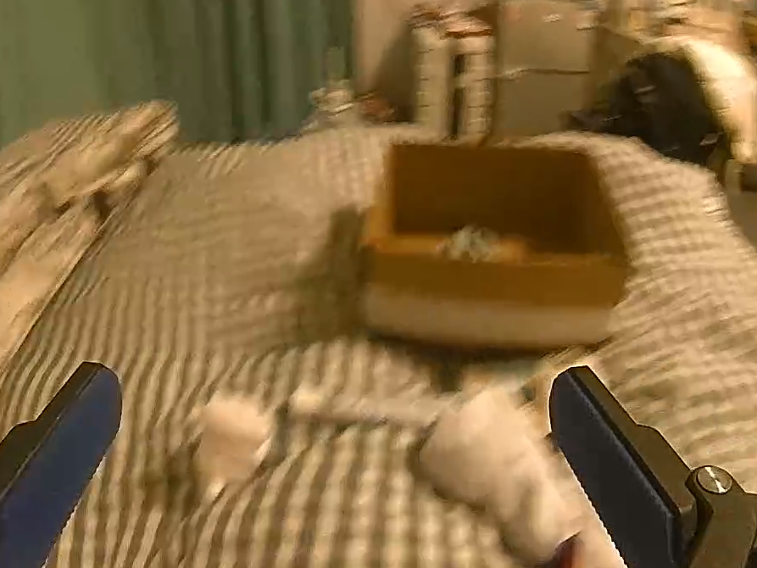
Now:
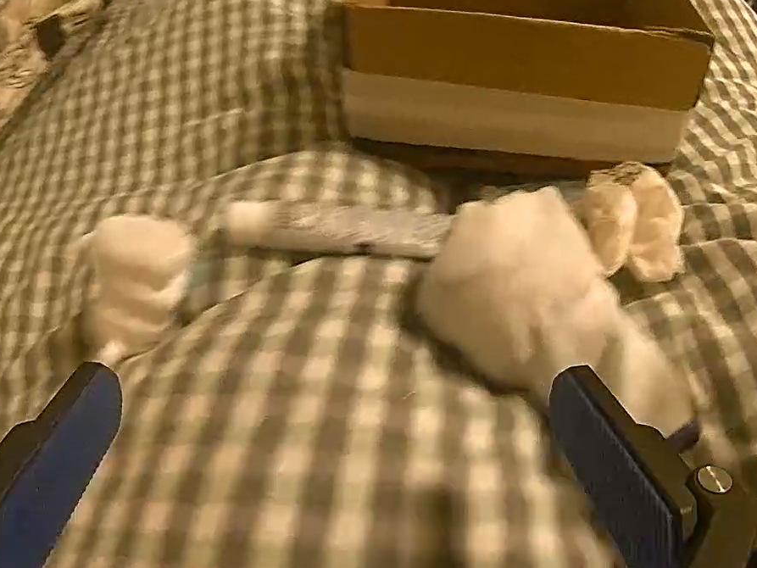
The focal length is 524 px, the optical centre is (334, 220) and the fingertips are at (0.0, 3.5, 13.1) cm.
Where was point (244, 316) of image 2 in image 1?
[310, 468]
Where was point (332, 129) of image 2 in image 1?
[354, 319]
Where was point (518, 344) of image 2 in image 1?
[482, 486]
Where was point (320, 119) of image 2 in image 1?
[342, 310]
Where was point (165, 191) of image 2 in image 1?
[222, 360]
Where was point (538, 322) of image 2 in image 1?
[493, 473]
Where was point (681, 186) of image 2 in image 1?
[607, 363]
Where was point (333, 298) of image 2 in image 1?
[367, 456]
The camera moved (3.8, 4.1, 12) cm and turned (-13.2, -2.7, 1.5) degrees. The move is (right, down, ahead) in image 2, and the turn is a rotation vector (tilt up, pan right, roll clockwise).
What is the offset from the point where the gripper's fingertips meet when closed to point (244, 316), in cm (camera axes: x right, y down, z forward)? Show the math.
Same point in image 1: (310, 468)
Lens distortion: large, but it has little effect on this depth
Corrected for the turn = (310, 468) rotated by (13.2, 2.7, -1.5) degrees = (340, 333)
Disparity in x = 340 - 244 = 96 px
Pixels from centre = 340 - 334 = 6 px
Depth = (focal length * move right - pixels from centre * move ahead) / disparity = (524 * 3.8 - 6 * 12) / 96 = (1991.2 - 72) / 96 = 1919.2 / 96 = 20.0 cm
Right of the camera: about -3.5 cm
Down from the camera: about 3.8 cm
From the fingertips = (right, down, depth) - fingertips = (-3.5, 3.8, 20.0) - (0.0, 3.5, 13.1) = (-3.5, 0.3, 6.9) cm
Would closing now pinch that exact spot? no
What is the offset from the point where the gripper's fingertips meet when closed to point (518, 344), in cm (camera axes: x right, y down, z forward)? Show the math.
Same point in image 1: (482, 486)
Lens distortion: too large to triangulate
Estimated depth: about 16.2 cm
Right of the camera: about 6.1 cm
Down from the camera: about 4.1 cm
From the fingertips = (right, down, depth) - fingertips = (6.1, 4.1, 16.2) - (0.0, 3.5, 13.1) = (6.1, 0.6, 3.1) cm
Would closing now pinch that exact spot? no
